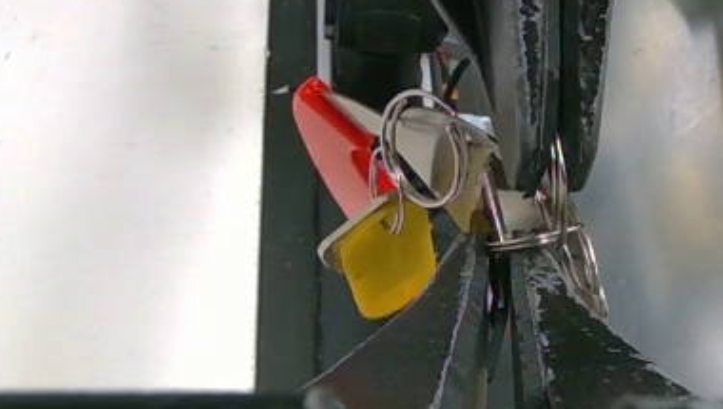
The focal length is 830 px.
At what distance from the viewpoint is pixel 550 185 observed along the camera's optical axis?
131mm

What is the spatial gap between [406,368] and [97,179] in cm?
53.9

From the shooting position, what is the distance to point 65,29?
2.165 feet

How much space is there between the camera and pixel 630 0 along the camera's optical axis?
71.6cm

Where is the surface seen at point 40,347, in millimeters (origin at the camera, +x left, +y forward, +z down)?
(185, 536, 83)

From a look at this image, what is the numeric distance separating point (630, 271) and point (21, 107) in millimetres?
445

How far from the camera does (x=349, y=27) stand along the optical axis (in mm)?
579

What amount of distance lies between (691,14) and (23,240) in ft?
1.85

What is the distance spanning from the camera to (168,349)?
0.54 metres

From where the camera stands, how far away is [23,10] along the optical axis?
26.27 inches

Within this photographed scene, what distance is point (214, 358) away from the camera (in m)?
0.54

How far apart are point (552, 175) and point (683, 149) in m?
0.56

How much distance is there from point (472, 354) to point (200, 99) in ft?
1.84

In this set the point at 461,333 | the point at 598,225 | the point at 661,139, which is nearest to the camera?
the point at 461,333

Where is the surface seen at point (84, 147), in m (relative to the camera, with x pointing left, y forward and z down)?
(0.186, 0.608, -0.041)

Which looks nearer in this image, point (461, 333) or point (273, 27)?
point (461, 333)

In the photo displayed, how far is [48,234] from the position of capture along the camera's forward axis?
57.5cm

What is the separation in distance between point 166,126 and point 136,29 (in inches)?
3.75

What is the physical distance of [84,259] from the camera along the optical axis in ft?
1.86

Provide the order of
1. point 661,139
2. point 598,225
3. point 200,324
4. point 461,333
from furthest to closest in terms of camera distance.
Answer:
point 661,139 → point 598,225 → point 200,324 → point 461,333

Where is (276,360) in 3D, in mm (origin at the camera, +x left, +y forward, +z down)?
(49, 537, 96)

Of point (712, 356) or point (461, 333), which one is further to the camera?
point (712, 356)
